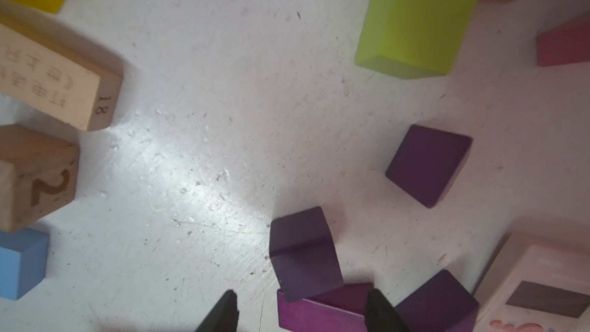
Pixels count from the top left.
Which side edge of the image is the pink calculator not close to, right or left?
A. right B. left
B. left

Seen from the camera, does reaching the pink calculator from its left put the hand between the purple wooden bar and the pink calculator?
A. no B. yes
B. yes

